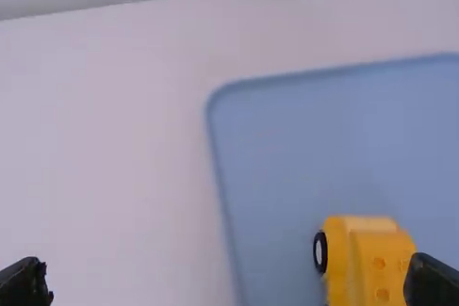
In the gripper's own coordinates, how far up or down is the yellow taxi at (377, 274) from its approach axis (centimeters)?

down: 8.2

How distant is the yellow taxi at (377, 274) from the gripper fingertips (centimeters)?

14.2

